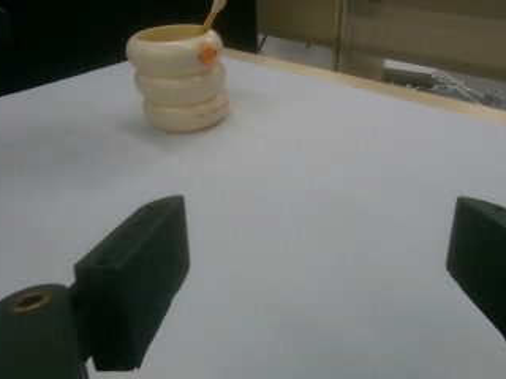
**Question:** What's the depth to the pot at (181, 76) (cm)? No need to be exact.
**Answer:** Estimated at 36 centimeters.

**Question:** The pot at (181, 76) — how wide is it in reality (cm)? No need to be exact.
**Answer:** About 10 centimeters across.

